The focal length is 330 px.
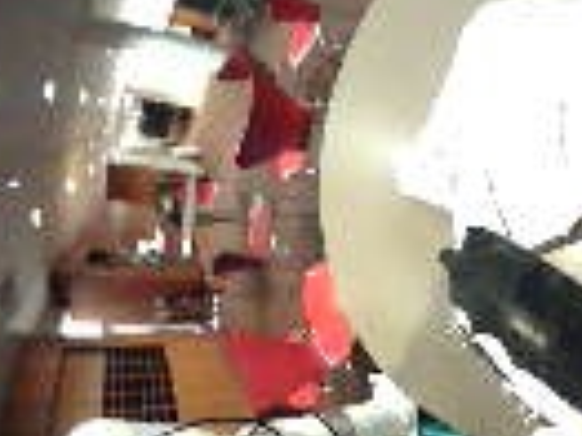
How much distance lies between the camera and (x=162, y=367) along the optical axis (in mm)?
4115

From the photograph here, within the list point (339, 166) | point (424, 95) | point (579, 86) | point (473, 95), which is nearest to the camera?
point (579, 86)

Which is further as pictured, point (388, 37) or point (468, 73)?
point (388, 37)

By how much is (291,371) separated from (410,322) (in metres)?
1.020

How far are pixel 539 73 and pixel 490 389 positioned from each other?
1.309 ft

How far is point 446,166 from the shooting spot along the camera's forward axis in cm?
42.8

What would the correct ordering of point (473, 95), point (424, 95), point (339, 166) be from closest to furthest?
point (473, 95) → point (424, 95) → point (339, 166)

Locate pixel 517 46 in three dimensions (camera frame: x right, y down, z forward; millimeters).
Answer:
(259, -228, 338)

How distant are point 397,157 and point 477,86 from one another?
0.205 metres

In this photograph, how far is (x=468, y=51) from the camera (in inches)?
16.38

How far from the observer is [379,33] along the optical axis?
0.697 metres

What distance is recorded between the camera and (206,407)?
3.599 m

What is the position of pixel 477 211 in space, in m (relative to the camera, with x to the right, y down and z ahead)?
(0.221, -0.013, 0.369)

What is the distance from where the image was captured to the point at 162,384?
12.563 feet

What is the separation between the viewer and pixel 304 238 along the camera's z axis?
2.597m

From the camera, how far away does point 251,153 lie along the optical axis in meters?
1.636

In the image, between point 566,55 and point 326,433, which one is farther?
point 326,433

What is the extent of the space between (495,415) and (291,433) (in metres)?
0.325

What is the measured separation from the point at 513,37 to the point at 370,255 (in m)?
0.429

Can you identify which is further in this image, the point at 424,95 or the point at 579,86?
the point at 424,95

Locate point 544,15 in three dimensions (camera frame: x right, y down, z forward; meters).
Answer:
(0.276, -0.264, 0.304)

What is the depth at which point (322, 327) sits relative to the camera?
145.5 cm

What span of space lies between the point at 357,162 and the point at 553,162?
441 mm
